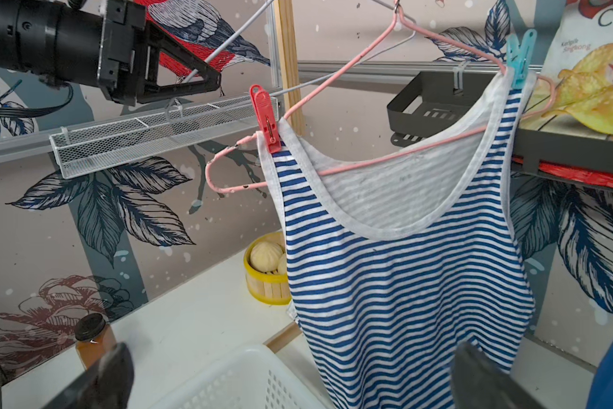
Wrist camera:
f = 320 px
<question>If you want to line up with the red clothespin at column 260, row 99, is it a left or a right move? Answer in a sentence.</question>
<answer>Relative to the gripper, the red clothespin at column 260, row 99 is on the left.</answer>
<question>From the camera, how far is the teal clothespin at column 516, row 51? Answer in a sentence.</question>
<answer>In this image, the depth of the teal clothespin at column 516, row 51 is roughly 34.2 cm.</answer>
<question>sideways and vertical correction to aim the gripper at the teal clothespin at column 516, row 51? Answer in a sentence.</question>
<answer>Aligning the claw with the teal clothespin at column 516, row 51 in the gripper's frame takes 24.1 cm to the right and 4.6 cm up.</answer>
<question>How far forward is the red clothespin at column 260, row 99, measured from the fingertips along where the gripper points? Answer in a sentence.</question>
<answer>Only counting the approach direction, the red clothespin at column 260, row 99 is forward of the fingertip plane by 19.6 cm.</answer>
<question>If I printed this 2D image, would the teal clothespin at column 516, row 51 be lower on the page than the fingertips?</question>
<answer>No.</answer>
